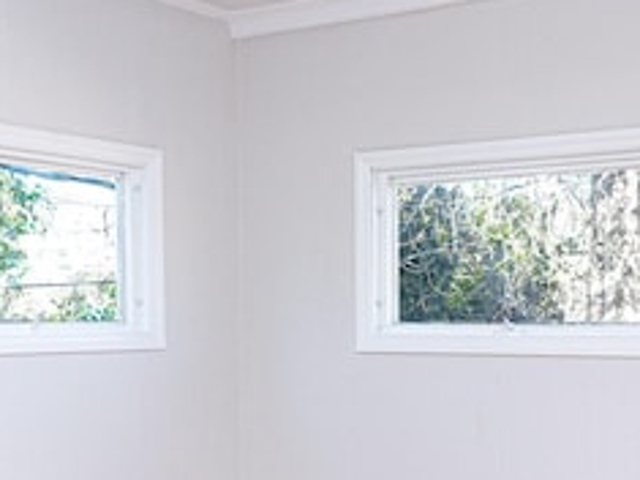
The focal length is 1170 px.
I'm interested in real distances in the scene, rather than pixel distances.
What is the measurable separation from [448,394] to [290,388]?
0.69 metres

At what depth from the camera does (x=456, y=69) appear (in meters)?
4.15

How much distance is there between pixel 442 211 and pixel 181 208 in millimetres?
973

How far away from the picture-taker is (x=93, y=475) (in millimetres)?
3974

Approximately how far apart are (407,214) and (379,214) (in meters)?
0.10

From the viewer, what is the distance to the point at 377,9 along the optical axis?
14.1 ft

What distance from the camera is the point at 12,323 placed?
12.7 ft

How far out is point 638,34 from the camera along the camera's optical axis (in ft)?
12.4

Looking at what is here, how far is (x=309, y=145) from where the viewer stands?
451 cm

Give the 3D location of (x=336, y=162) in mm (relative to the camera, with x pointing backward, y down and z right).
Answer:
(-4424, -286, 63)

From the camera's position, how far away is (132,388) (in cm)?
416

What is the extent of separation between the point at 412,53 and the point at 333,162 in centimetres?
50

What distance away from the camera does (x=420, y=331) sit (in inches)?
168

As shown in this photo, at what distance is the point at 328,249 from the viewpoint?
442 cm

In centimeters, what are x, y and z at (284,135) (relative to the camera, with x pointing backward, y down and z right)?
(-457, -40, -13)

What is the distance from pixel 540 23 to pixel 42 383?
2.04m

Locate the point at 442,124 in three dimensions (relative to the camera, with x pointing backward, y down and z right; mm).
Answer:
(-4178, -404, 434)

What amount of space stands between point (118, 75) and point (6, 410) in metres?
1.24
